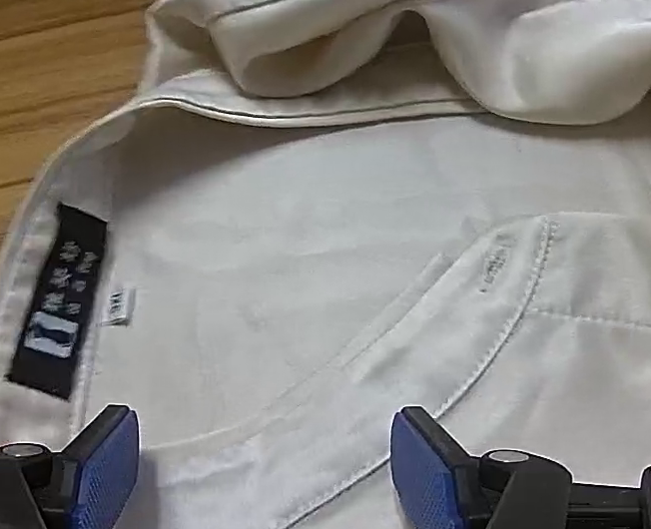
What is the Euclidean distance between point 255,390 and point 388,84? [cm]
Roughly 10.7 centimetres.

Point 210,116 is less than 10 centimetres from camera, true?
No.

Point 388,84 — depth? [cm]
Roughly 23.0 centimetres.

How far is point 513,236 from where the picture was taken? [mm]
Roughly 197 millimetres.

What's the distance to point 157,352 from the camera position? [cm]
Roughly 19.0 centimetres.

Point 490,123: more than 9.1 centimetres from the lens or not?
Yes.

